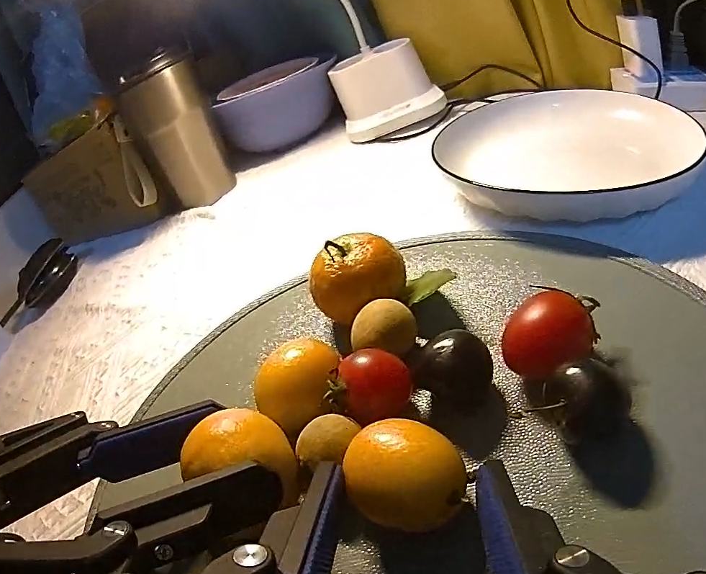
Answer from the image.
> what is distance of point (x=571, y=443) to the camera
I need it in centimetres. Tell me briefly.
Somewhere near 12.2 cm.
> Which is nearer to us in this shot, point (x=318, y=395) or point (x=291, y=465)? Answer in a sentence.
Point (x=291, y=465) is in front.
> How far is point (x=318, y=395) from point (x=555, y=263)? I need it in centimetres. Tell me briefly.
12.4 cm or so.
